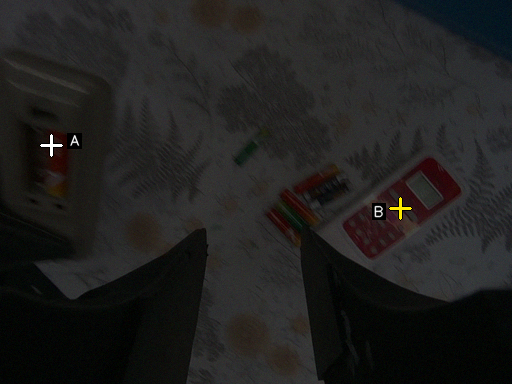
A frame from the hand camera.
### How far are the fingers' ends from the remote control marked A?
107 millimeters

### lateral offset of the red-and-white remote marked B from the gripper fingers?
122 millimeters right

